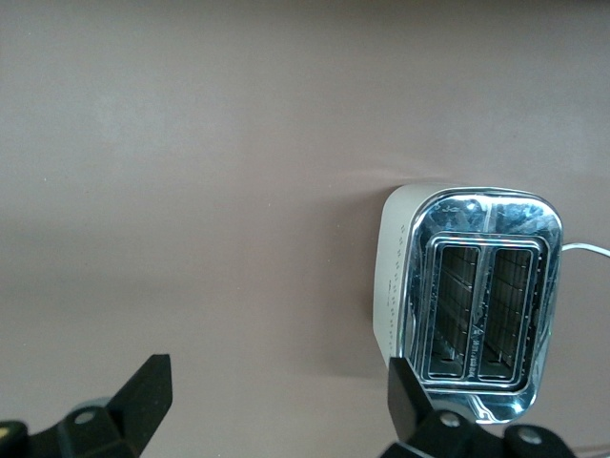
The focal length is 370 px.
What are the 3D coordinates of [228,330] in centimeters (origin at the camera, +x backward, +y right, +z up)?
(-56.7, -12.2, -15.4)

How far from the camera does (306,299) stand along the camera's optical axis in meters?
0.558

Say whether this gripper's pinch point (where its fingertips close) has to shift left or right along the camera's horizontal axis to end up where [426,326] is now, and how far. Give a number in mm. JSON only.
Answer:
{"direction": "right", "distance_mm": 132}

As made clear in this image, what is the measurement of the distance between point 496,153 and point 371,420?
1.483ft

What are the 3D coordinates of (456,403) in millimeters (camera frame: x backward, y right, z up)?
(-382, 155, -180)

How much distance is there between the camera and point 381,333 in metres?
0.462

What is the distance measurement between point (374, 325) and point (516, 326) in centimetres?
19.3

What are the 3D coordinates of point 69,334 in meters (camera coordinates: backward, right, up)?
(-0.570, -0.372, -0.162)

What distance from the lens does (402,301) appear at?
37.3cm

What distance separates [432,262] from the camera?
36.1 centimetres

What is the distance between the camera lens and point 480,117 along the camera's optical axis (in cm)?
51.6

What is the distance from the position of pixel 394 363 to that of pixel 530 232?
28.5 centimetres

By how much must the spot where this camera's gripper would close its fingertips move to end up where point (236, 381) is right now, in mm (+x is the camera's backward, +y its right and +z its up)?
(-416, -101, -178)

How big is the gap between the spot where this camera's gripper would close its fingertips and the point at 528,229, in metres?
0.300

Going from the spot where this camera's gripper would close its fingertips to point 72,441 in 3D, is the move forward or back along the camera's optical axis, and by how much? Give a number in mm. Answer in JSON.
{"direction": "back", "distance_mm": 69}

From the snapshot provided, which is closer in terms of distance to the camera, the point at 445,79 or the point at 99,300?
the point at 445,79

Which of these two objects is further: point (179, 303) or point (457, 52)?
point (179, 303)

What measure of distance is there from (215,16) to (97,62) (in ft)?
0.581

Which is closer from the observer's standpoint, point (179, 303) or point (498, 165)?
point (498, 165)

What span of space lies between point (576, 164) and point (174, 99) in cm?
58.0

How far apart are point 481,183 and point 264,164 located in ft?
1.032

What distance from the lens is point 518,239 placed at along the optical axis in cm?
35.5

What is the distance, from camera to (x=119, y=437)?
0.102 meters

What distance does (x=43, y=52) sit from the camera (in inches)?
19.95

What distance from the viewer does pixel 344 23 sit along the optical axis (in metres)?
0.498
